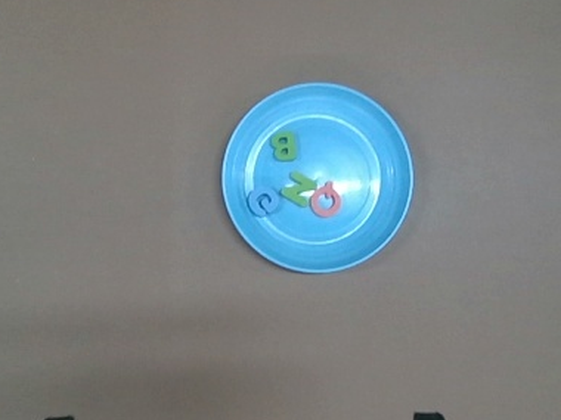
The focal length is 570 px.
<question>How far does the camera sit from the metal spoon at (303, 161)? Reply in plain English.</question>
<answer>This image doesn't seem to have a metal spoon in it.</answer>
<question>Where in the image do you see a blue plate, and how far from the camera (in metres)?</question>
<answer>(374, 148), 0.609 meters</answer>
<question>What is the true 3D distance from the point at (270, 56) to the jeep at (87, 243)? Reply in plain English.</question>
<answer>I can't spot any jeep.</answer>
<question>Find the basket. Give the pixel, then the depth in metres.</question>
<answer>I don't see any basket in this image.</answer>
